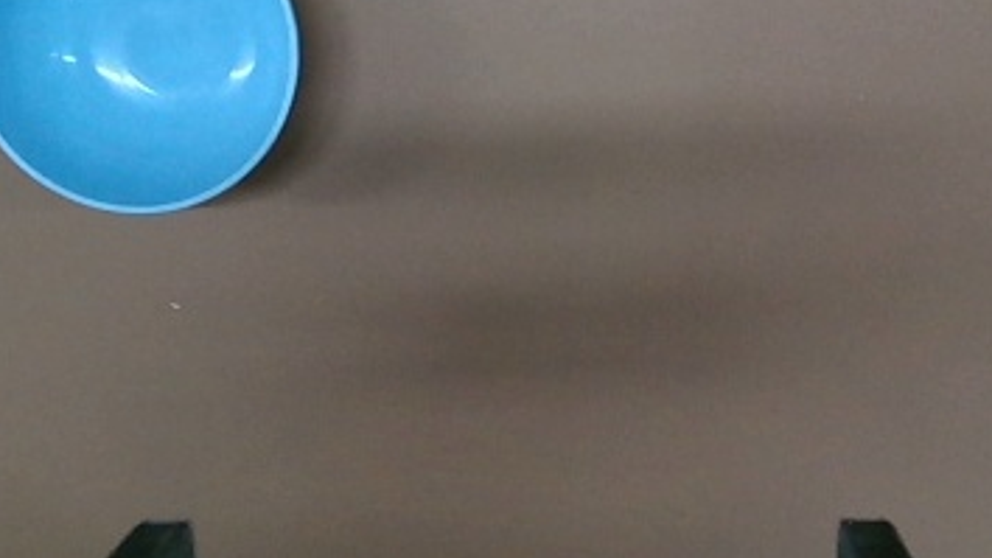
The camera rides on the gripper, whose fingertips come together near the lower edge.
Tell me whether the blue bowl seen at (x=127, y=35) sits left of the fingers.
yes
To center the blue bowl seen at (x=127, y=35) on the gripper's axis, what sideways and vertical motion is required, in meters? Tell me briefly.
It's 0.191 meters left and 0.078 meters up.
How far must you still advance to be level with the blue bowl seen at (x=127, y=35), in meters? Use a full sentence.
Projected onto the approach axis, the distance from the fingertips to the blue bowl seen at (x=127, y=35) comes to 0.315 meters.
